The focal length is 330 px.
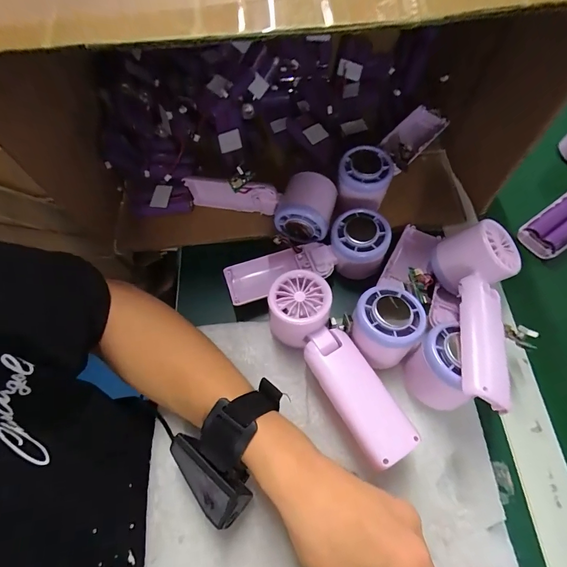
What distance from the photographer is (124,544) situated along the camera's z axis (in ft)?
0.777

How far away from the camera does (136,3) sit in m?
0.190

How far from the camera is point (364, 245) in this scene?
0.311 metres

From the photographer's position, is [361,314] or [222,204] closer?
[361,314]

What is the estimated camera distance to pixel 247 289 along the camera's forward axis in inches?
13.06

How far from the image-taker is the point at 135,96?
36.6cm

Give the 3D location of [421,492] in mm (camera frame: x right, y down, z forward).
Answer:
(111, 168, 265)

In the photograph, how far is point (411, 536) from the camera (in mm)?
199

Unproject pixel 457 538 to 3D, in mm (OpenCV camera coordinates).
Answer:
(132, 193, 250)

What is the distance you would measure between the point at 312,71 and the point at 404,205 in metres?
0.232

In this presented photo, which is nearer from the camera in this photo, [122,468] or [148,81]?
[122,468]

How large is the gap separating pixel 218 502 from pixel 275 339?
0.443 feet

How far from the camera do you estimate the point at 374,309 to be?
0.897 ft

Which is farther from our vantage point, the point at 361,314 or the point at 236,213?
the point at 236,213

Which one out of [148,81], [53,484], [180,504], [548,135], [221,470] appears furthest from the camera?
[548,135]

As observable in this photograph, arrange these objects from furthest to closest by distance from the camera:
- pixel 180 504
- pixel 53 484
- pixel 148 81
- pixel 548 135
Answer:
pixel 548 135 → pixel 148 81 → pixel 180 504 → pixel 53 484

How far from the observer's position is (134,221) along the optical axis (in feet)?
1.296

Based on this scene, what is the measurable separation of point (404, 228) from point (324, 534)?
11.34 inches

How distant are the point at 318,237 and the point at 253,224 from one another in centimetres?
7.9

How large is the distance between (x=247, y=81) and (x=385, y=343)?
32.7 cm

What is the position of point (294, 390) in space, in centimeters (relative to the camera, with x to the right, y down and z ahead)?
(1.0, 9.7, 29.8)

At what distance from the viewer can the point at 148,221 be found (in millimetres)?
396
